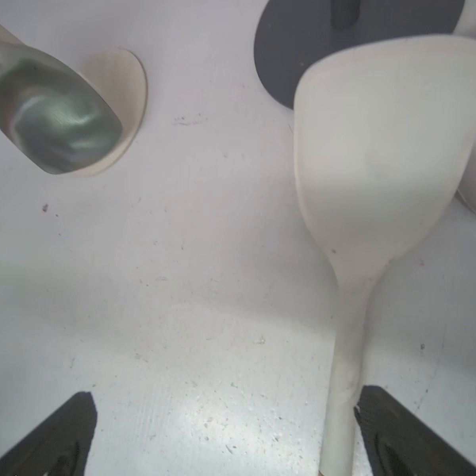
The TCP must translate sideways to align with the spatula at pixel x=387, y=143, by 11 centimeters right.
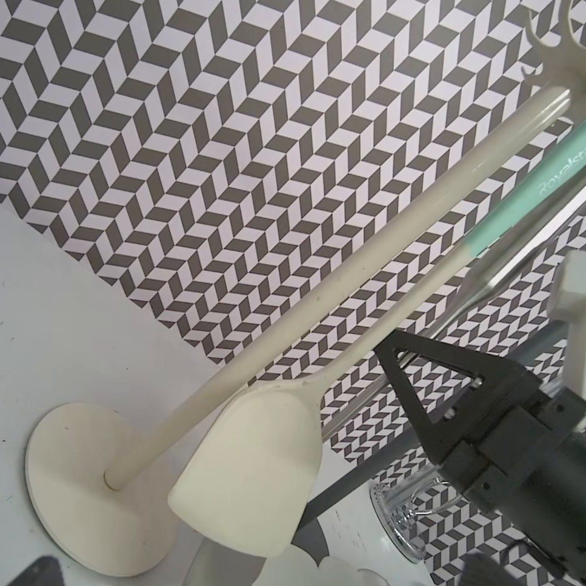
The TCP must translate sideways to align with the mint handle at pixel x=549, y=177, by 15 centimeters right.
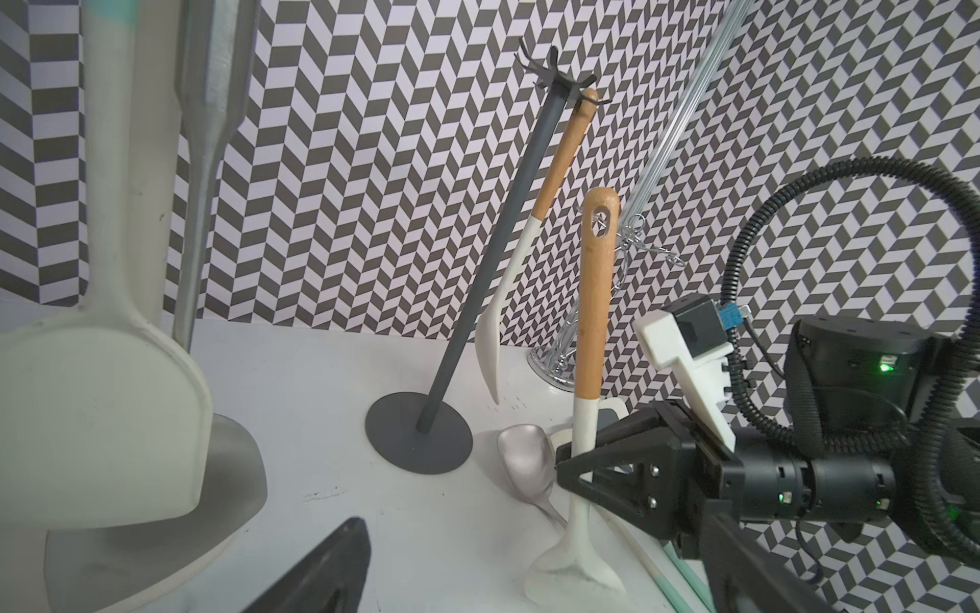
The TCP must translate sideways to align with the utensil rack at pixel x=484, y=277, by 4 centimeters left.
